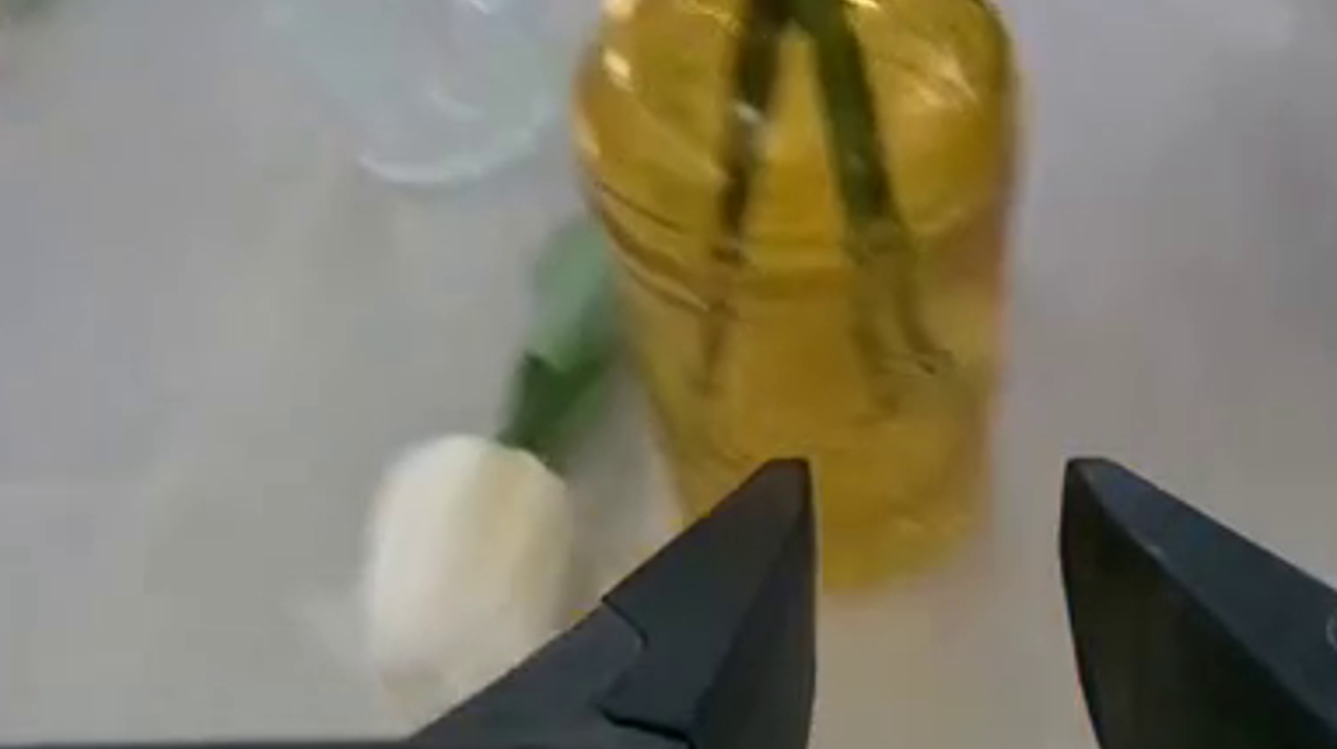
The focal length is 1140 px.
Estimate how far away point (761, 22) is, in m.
0.14
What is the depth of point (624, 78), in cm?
15.7
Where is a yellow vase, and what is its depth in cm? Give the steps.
Pixel: (817, 348)
Edge pixels: (596, 212), (1013, 161)
Apparent size = √((1013 - 596)² + (212 - 161)²) = 420 px
True size ≈ 6.0 cm
Distance from the camera = focal length · true size / apparent size = 1140 · 6.0 / 420 = 16.3 cm
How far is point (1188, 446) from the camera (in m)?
0.23
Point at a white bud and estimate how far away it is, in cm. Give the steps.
Pixel: (467, 554)
Edge pixels: (364, 573), (562, 595)
Apparent size = √((562 - 364)² + (595 - 573)²) = 199 px
True size ≈ 3.3 cm
Distance from the camera = focal length · true size / apparent size = 1140 · 3.3 / 199 = 18.9 cm
